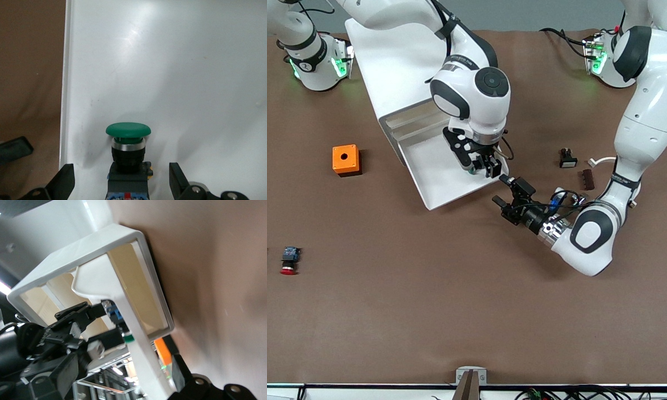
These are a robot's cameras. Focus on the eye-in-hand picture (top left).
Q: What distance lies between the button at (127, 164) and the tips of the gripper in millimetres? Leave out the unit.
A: 14
